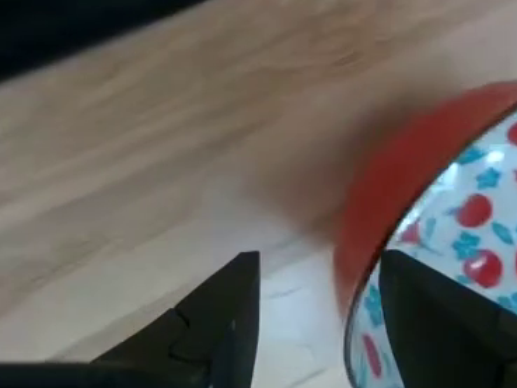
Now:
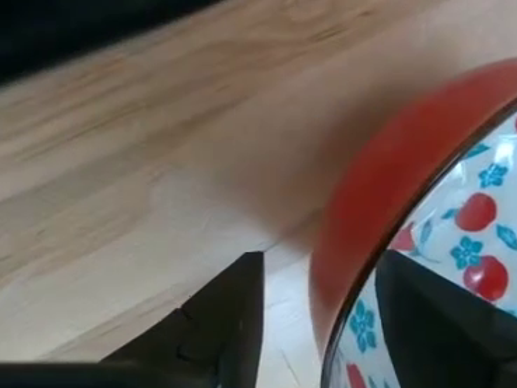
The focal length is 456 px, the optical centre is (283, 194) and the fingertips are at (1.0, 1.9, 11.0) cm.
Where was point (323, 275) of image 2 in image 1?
[343, 259]
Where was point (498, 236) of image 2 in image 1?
[493, 231]
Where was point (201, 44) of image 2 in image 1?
[244, 70]
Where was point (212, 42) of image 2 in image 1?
[252, 69]
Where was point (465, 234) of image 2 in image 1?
[465, 230]
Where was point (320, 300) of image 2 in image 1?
[341, 281]
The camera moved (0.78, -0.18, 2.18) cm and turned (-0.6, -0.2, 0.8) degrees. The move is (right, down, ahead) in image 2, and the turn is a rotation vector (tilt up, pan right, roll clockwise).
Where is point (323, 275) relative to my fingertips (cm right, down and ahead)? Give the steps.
Match in image 1: (343, 259)
Lens distortion: small
With the camera's turn undone = (343, 259) rotated by (0.6, 0.2, -0.8) degrees = (345, 253)
Parallax in x = 345 - 323 = 22 px
Pixels from centre = 345 - 283 = 62 px
Depth = (focal length * move right - pixels from centre * move ahead) / parallax = (456 * 0.78 - 62 * 2.18) / 22 = (355.68 - 135.16) / 22 = 220.52 / 22 = 10.0 cm
Right of the camera = (x - centre x) * depth / focal length = (323 - 283) * 10.0 / 456 = 0.9 cm
Down from the camera = (y - centre y) * depth / focal length = (275 - 194) * 10.0 / 456 = 1.8 cm
Offset = (right, down, depth) - fingertips = (0.9, 1.8, 10.0) - (1.0, 1.9, 11.0) = (-0.1, -0.1, -1.0) cm
If I closed now, would that point be between the fingertips? yes
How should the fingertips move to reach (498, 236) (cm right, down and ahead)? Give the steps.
Match in image 1: (493, 231)
Lens distortion: small, but the shift is too small to rely on once the turn is undone
Estimated depth ~ 13.7 cm
Right of the camera = (x - centre x) * depth / focal length = (498 - 283) * 13.7 / 456 = 6.5 cm
Down from the camera = (y - centre y) * depth / focal length = (236 - 194) * 13.7 / 456 = 1.3 cm
Offset = (right, down, depth) - fingertips = (6.5, 1.3, 13.7) - (1.0, 1.9, 11.0) = (5.5, -0.6, 2.7) cm
If I closed now, would that point be between the fingertips? no
